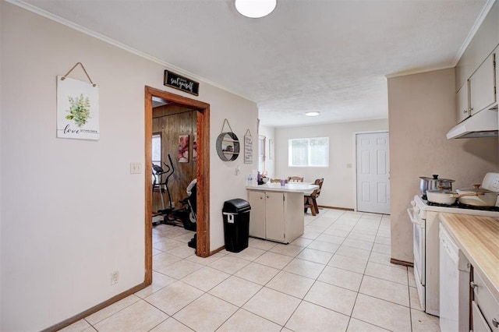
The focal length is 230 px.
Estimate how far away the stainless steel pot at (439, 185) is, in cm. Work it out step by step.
Edges: (419, 186), (454, 180)
Actual span ≈ 35.4 cm
Apparent span = √((454 - 419)² + (186 - 180)²) = 36 px
Depth = focal length · actual span / apparent span = 230 · 35.4 / 36 = 226.2 cm
